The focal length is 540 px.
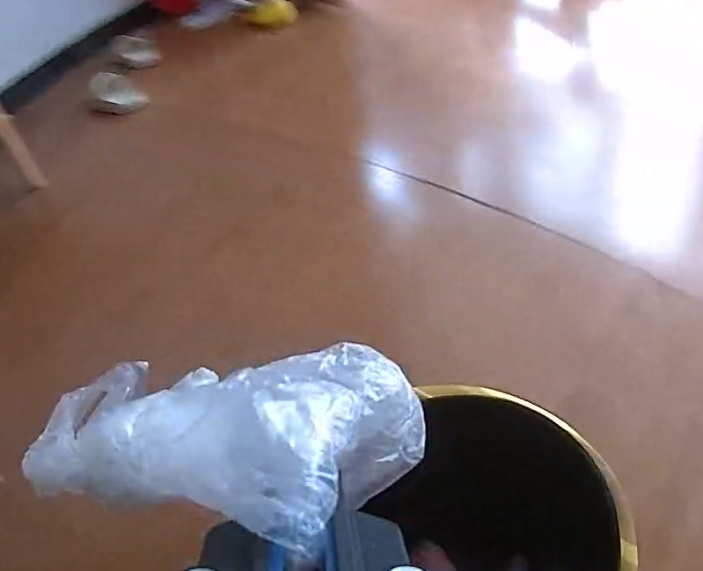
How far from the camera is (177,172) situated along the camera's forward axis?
109.6 cm

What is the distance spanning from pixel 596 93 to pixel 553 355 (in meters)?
0.751

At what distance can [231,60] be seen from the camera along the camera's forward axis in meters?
1.457

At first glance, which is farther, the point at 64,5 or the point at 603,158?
the point at 64,5

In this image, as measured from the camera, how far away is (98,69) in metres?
1.680

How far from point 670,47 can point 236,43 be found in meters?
1.308

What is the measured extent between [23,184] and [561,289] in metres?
1.294

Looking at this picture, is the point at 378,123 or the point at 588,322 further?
the point at 378,123

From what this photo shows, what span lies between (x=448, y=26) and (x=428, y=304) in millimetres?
1026

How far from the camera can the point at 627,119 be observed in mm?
1029

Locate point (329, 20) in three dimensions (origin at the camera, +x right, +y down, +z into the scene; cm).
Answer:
(-5.2, -83.6, 155.5)

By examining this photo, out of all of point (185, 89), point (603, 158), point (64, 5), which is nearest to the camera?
point (603, 158)

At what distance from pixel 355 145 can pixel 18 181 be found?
922 millimetres

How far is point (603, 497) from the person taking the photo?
32.0 cm

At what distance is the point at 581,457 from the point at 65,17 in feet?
7.054

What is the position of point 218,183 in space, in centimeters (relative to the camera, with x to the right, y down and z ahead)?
(-26.0, -20.6, 104.0)

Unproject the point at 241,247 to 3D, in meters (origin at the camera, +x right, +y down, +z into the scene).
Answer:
(-0.185, -0.066, 0.901)

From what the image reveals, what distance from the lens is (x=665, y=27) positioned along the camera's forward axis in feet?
4.478

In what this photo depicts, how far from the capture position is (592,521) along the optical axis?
33.5 centimetres

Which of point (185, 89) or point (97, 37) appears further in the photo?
point (97, 37)

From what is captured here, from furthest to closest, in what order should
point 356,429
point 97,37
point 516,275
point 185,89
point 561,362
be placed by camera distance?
point 97,37
point 185,89
point 516,275
point 561,362
point 356,429

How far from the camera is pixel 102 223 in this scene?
3.357 ft

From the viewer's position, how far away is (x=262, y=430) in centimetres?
9.5
